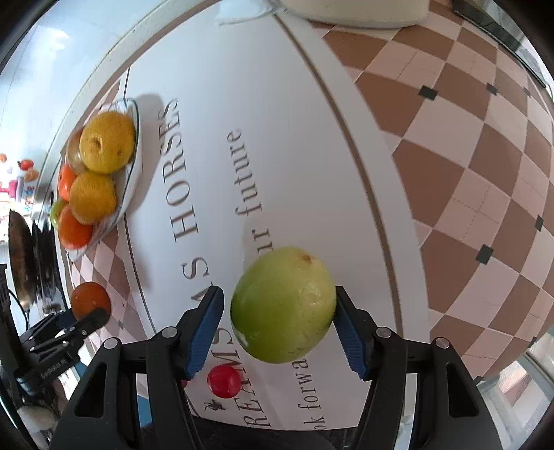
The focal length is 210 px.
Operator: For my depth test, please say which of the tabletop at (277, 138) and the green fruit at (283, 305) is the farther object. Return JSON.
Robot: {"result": "tabletop"}
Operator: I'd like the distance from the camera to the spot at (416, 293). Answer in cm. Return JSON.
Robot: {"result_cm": 11.2}
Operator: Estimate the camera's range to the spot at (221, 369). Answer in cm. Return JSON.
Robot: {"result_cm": 14.6}
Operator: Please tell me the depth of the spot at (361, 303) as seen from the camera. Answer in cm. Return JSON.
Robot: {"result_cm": 12.4}
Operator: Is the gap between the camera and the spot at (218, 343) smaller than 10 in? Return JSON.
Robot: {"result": true}
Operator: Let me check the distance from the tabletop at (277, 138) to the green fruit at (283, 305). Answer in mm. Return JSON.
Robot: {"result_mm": 106}
